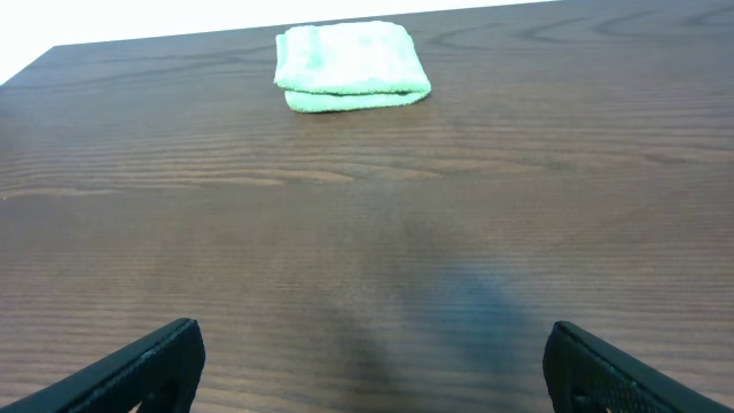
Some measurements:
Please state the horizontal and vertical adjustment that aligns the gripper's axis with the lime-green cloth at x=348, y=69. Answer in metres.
Left 0.022 metres / up 0.032 metres.
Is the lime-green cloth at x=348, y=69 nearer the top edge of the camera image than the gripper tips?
Yes.
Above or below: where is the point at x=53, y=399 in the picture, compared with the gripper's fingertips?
Below.
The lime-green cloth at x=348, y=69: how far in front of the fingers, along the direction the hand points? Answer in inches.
12.9 inches.
